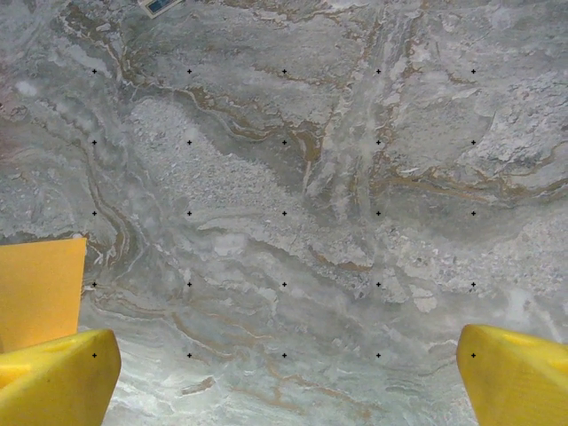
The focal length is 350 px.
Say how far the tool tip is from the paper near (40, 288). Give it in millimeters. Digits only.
267

